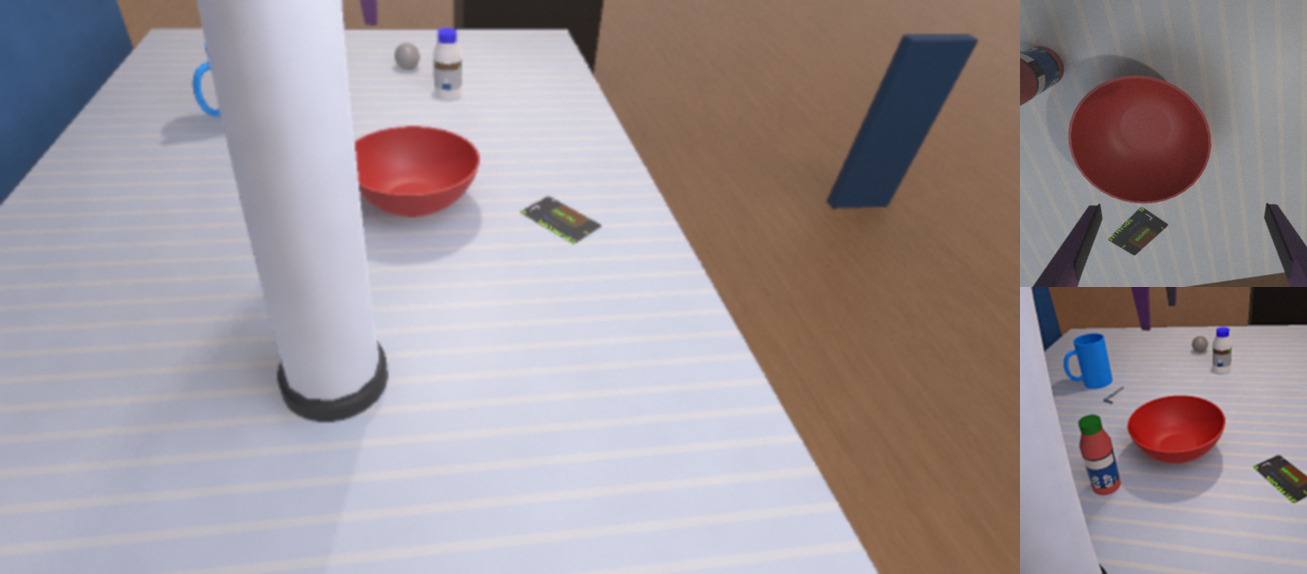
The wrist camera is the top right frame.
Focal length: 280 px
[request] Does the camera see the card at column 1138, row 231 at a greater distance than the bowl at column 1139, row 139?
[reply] yep
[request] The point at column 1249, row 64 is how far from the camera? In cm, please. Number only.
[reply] 33.1
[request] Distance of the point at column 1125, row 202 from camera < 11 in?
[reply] nope
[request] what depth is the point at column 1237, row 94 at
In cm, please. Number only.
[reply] 34.8
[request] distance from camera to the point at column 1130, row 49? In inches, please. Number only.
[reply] 13.1
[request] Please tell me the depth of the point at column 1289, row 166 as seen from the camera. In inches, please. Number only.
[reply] 15.3
